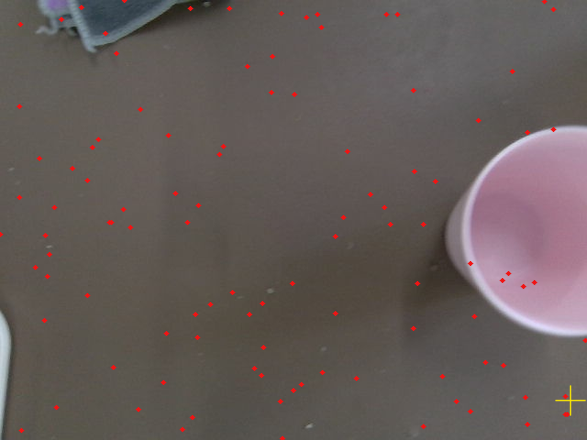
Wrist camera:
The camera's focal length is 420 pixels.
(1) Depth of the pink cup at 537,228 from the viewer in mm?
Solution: ~236 mm
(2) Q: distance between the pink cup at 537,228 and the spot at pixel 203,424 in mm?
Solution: ~226 mm
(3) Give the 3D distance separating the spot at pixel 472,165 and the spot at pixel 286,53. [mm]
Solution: ~131 mm
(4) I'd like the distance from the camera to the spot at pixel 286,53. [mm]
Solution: ~265 mm
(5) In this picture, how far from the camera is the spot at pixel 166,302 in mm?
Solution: ~266 mm
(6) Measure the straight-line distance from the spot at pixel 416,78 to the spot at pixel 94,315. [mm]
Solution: ~250 mm
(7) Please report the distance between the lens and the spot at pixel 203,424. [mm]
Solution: ~258 mm
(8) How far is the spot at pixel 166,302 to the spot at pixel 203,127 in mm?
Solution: ~113 mm
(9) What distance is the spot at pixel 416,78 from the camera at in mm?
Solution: ~252 mm
